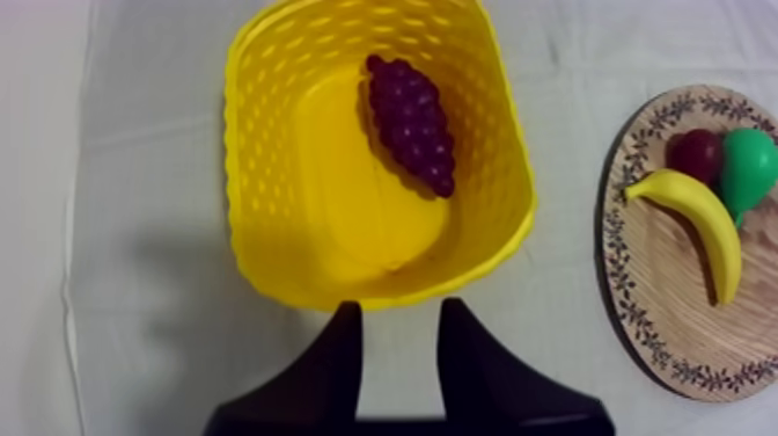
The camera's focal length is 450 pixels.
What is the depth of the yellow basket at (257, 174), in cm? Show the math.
Actual size ~ 19.8 cm
Opposite edges: (224, 159), (525, 145)
Size in the image = sqrt((525 - 224)**2 + (159 - 145)**2) = 301 px
Depth = focal length * actual size / size in the image = 450 * 19.8 / 301 = 29.6 cm
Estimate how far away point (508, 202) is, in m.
0.294
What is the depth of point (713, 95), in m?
0.373
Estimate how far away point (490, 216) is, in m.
0.326
